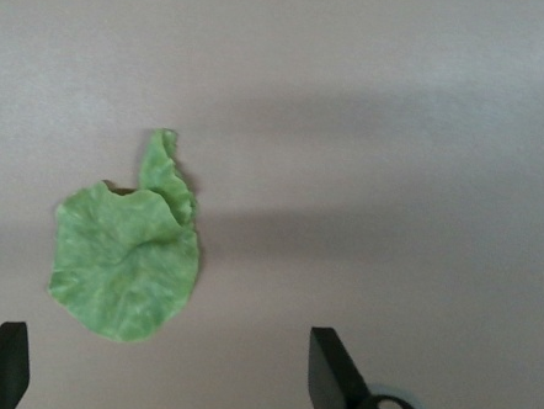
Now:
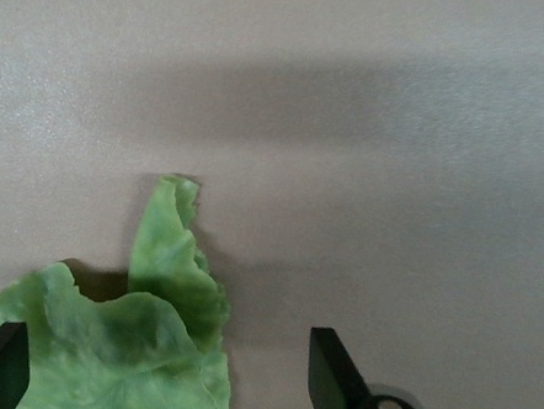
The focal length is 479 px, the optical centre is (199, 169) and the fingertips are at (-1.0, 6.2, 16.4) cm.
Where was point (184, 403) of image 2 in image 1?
[171, 260]
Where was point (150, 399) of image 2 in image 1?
[152, 261]
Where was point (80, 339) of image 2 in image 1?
[111, 223]
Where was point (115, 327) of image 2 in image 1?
[131, 212]
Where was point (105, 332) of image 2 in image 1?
[126, 216]
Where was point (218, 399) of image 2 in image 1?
[191, 258]
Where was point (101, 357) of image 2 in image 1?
[124, 231]
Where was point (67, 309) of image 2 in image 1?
[103, 206]
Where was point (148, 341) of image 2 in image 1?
[150, 220]
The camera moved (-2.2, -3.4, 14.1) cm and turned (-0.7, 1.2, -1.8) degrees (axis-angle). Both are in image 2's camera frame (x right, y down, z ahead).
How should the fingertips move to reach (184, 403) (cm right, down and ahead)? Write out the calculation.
In image 1: (171, 260)
Lens distortion: small
Without the rotation = (171, 260) rotated by (0.7, -1.2, 1.8) degrees = (158, 253)
Parallax in y = 253 - 403 = -150 px
Pixels from centre = 253 - 169 = 84 px
Depth = (focal length * move down - pixels from centre * move ahead) / parallax = (479 * (-3.4) - 84 * 14.1) / (-150) = (-1628.6 - 1184.4) / (-150) = -2813 / (-150) = 18.8 cm
Right of the camera = (x - centre x) * depth / focal length = (184 - 199) * 18.8 / 479 = -0.6 cm
Down from the camera = (y - centre y) * depth / focal length = (403 - 169) * 18.8 / 479 = 9.2 cm
From the fingertips = (right, down, depth) - fingertips = (-0.6, 9.2, 18.8) - (-1.0, 6.2, 16.4) = (0.4, 3.0, 2.4) cm
Would closing now pinch that exact spot? no
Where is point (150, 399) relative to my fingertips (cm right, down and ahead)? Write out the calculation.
In image 1: (152, 261)
Lens distortion: small
Without the rotation = (152, 261) rotated by (0.7, -1.2, 1.8) degrees = (139, 253)
Parallax in y = 253 - 399 = -146 px
Pixels from centre = 253 - 169 = 84 px
Depth = (focal length * move down - pixels from centre * move ahead) / parallax = (479 * (-3.4) - 84 * 14.1) / (-146) = (-1628.6 - 1184.4) / (-146) = -2813 / (-146) = 19.3 cm
Right of the camera = (x - centre x) * depth / focal length = (150 - 199) * 19.3 / 479 = -2.0 cm
Down from the camera = (y - centre y) * depth / focal length = (399 - 169) * 19.3 / 479 = 9.3 cm
From the fingertips = (right, down, depth) - fingertips = (-2.0, 9.3, 19.3) - (-1.0, 6.2, 16.4) = (-1.0, 3.1, 2.9) cm
Would closing now pinch that exact spot? no
